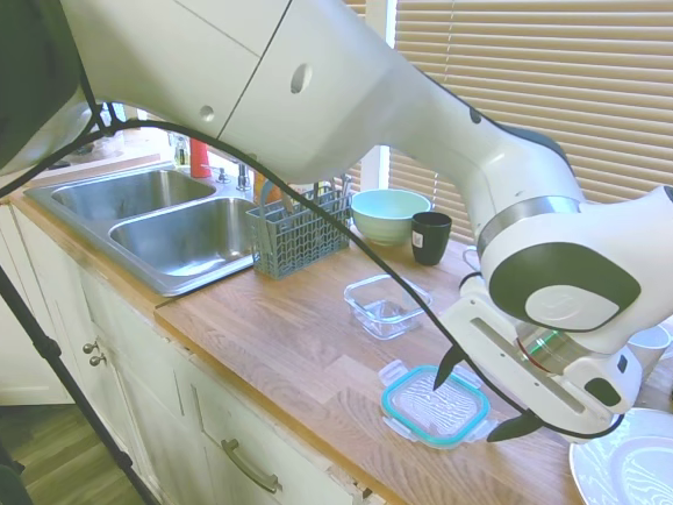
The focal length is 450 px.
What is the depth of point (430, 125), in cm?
35.5
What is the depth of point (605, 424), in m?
0.429
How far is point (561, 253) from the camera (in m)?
0.310
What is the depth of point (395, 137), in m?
0.358
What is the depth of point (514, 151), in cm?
38.0
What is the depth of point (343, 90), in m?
0.227
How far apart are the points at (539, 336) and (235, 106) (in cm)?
33.0
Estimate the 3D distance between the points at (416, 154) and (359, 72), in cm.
15.9
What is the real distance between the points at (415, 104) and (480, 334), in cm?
26.3
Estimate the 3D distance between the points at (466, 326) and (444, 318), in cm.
2.6
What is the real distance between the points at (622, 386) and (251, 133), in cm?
38.5
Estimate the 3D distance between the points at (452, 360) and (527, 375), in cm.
9.0
